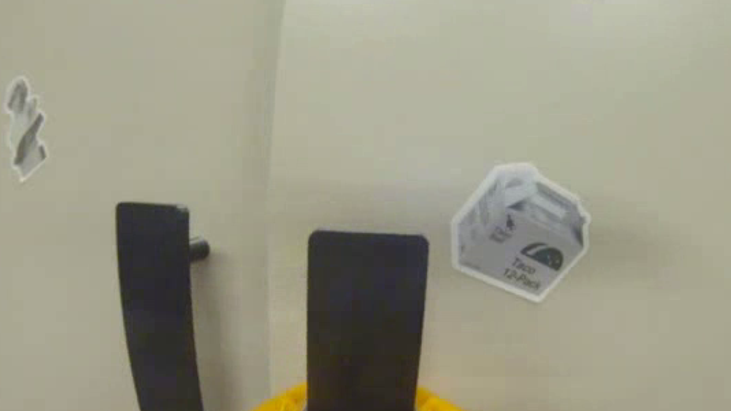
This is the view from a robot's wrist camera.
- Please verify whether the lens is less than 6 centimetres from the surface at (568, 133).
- no
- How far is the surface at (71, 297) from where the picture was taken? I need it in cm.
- around 18.1 centimetres
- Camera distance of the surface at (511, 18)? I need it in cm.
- around 14.4 centimetres
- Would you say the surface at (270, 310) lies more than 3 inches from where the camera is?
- yes
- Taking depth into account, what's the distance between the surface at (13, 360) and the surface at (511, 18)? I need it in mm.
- around 340 millimetres
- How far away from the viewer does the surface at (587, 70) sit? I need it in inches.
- around 5.6 inches
